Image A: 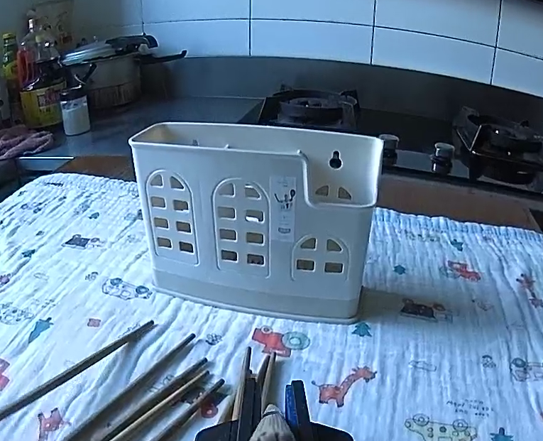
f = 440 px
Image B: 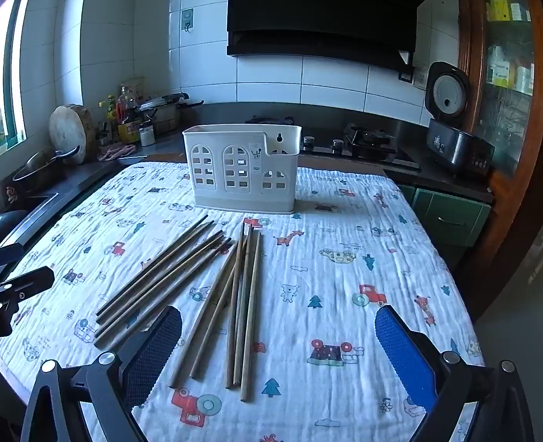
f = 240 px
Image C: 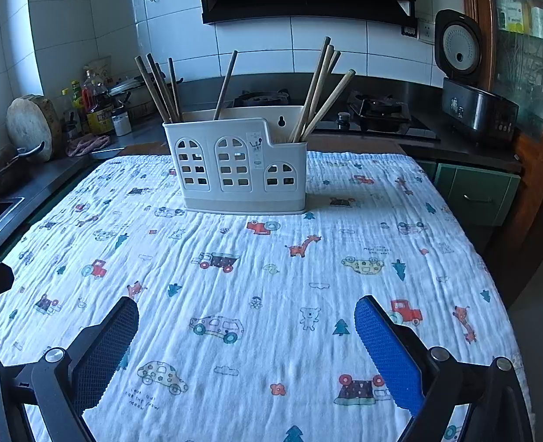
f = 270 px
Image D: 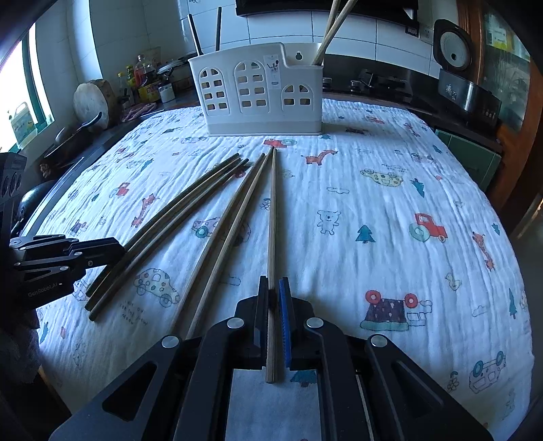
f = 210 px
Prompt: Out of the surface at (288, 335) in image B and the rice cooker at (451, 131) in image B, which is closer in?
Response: the surface at (288, 335) in image B

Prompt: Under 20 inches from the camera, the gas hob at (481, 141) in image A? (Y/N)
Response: N

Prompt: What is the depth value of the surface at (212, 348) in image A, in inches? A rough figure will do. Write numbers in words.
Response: thirteen inches

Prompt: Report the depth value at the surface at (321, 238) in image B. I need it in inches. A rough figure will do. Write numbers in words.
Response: fourteen inches

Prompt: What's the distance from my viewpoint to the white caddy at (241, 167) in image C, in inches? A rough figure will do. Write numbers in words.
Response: fourteen inches

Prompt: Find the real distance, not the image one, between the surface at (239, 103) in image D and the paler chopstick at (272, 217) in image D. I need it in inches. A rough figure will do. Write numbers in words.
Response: eight inches

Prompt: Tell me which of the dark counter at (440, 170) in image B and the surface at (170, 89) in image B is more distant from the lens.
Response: the surface at (170, 89) in image B

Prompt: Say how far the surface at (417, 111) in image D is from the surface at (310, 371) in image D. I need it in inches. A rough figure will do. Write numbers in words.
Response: thirty inches

